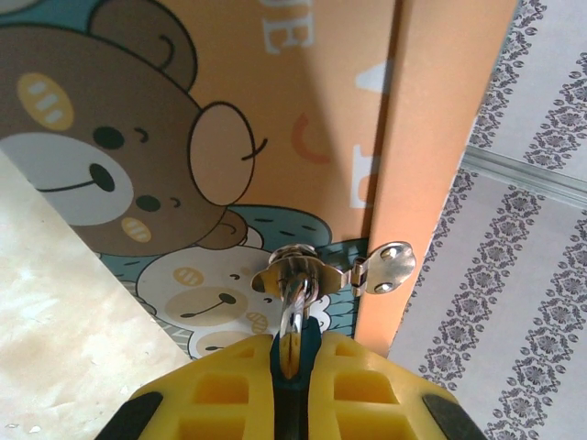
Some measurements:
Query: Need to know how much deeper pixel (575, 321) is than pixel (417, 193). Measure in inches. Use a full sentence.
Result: Relative to pixel (417, 193), pixel (575, 321) is further back by 22 inches.
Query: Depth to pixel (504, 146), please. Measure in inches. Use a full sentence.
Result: The camera sees pixel (504, 146) at a depth of 29 inches.
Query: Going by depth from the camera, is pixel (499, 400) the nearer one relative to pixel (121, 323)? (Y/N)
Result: N
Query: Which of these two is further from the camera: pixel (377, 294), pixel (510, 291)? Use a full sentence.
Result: Between pixel (377, 294) and pixel (510, 291), the object deeper in the scene is pixel (510, 291).
